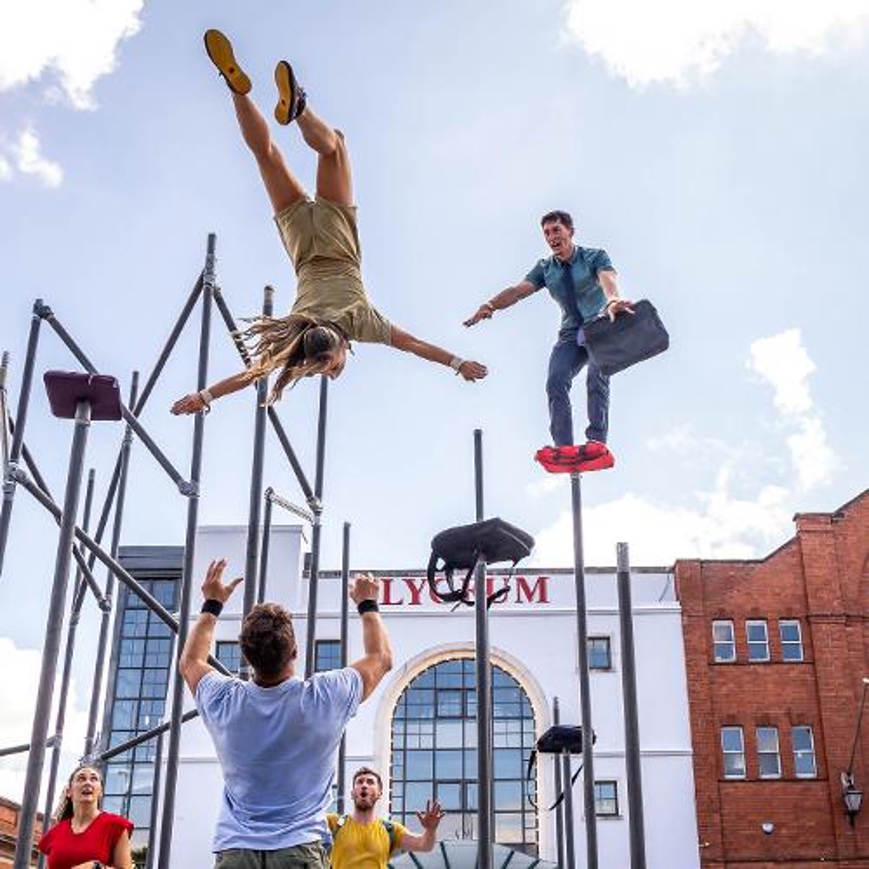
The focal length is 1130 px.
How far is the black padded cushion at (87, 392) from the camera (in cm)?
473.0
